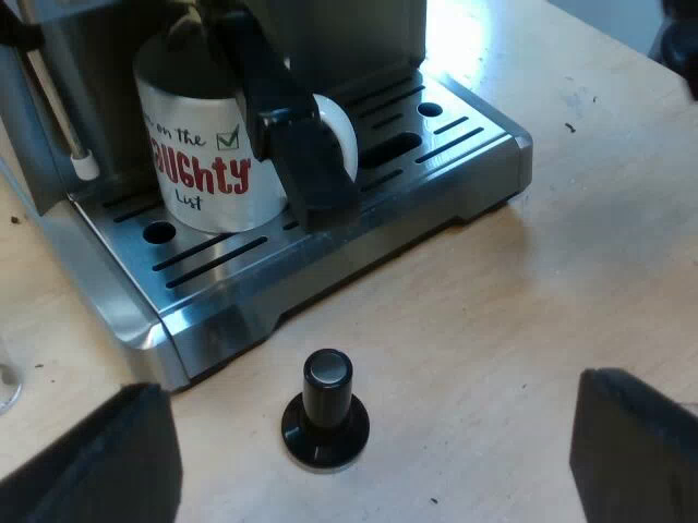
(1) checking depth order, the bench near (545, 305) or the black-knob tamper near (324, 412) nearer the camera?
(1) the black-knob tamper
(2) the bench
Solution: 1
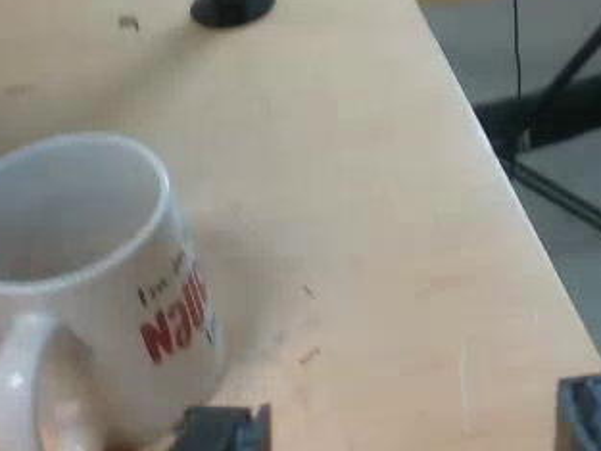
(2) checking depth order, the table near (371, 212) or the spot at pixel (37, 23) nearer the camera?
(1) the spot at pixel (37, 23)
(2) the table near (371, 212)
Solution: 2
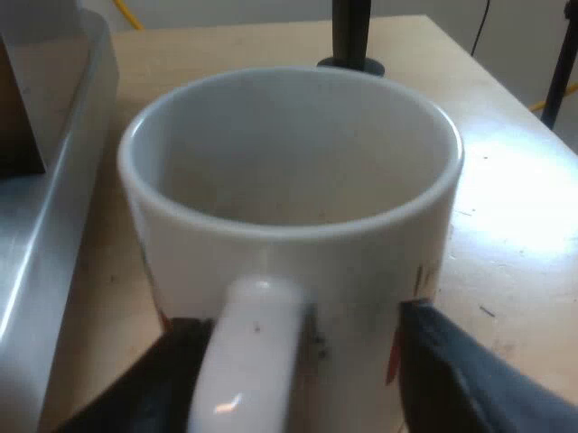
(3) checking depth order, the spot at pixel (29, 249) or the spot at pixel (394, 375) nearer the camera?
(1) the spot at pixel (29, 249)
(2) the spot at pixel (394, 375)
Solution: 2
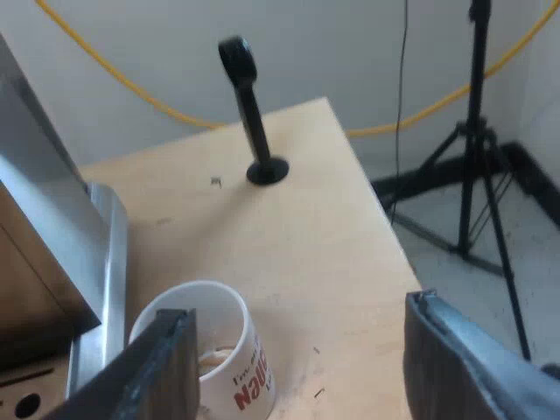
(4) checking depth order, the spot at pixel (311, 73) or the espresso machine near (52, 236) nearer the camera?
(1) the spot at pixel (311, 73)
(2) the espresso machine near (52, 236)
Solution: 2
